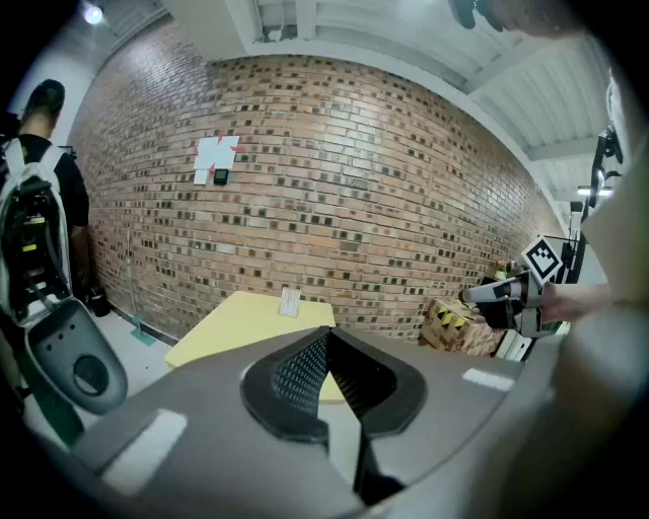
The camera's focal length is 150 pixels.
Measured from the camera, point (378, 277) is 94 cm away.
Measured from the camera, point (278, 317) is 70 cm away.
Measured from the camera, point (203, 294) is 87 cm away.
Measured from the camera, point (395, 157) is 80 cm away.
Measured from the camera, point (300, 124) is 72 cm away.
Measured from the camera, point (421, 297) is 100 cm away.
